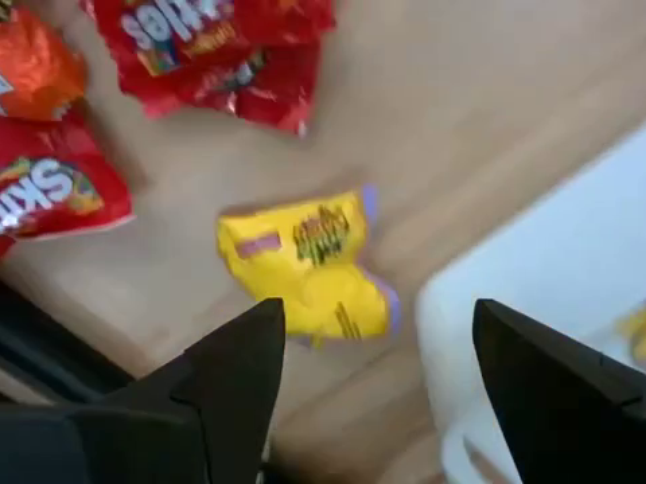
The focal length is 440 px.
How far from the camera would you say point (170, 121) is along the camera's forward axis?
16.5cm

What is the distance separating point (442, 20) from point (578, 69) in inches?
2.26

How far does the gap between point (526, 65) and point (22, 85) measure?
174 millimetres

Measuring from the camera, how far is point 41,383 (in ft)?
0.645

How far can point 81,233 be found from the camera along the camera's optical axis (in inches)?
7.20

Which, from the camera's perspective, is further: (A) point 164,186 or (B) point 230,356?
(A) point 164,186

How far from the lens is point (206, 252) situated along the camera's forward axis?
0.189 meters

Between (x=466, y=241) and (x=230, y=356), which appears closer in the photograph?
(x=230, y=356)

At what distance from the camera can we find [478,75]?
0.162 metres

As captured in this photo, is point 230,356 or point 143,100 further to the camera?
point 143,100

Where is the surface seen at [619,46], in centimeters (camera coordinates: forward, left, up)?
(15.9, -11.3, 7.4)

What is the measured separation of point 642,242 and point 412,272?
109 mm

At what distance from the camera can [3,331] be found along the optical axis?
18.8 centimetres

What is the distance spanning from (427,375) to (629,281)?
10.9cm

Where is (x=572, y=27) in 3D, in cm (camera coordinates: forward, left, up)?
(15.5, -9.2, 7.9)

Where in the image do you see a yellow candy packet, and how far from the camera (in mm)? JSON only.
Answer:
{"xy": [308, 262], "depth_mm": 179}

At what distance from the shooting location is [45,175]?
15.8cm

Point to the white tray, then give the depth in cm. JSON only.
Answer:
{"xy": [623, 242], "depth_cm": 19.4}

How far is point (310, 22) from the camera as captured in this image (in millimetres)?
136
